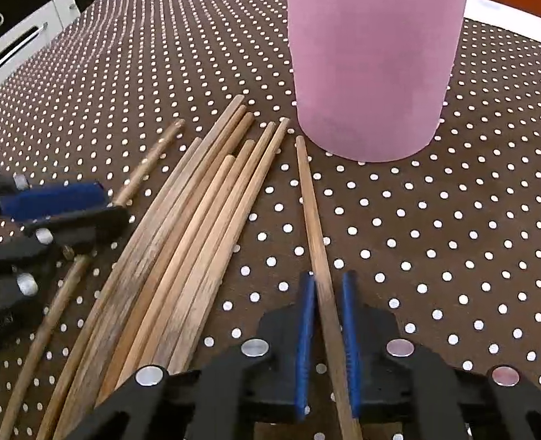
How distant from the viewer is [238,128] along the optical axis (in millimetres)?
182

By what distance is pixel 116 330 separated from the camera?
12.9 centimetres

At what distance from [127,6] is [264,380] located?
18.40 inches

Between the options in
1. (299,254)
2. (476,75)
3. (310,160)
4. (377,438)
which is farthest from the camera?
(476,75)

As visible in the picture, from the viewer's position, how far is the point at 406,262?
0.428 ft

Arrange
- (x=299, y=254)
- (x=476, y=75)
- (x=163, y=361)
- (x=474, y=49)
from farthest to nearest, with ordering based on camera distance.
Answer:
(x=474, y=49), (x=476, y=75), (x=299, y=254), (x=163, y=361)

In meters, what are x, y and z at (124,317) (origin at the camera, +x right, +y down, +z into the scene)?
(-0.063, 0.041, 0.132)

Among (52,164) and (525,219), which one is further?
(52,164)

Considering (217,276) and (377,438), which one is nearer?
(377,438)

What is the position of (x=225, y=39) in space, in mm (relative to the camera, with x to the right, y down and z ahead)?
(-43, -150, 258)

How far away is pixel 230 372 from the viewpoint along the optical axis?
69 mm

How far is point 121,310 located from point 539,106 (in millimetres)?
270

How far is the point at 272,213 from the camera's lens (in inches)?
6.05

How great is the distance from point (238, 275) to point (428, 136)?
11.5 centimetres

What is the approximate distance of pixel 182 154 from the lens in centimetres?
18.5

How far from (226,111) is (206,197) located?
0.06 m

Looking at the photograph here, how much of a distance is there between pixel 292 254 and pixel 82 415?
115 mm

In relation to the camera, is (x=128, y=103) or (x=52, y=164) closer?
(x=52, y=164)

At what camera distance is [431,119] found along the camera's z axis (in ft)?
0.49

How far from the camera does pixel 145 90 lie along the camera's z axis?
9.08 inches

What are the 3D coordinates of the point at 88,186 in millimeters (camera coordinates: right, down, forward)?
(-96, -16, 161)

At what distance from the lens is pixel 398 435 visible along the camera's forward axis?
95 mm

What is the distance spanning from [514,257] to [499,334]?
0.04 metres
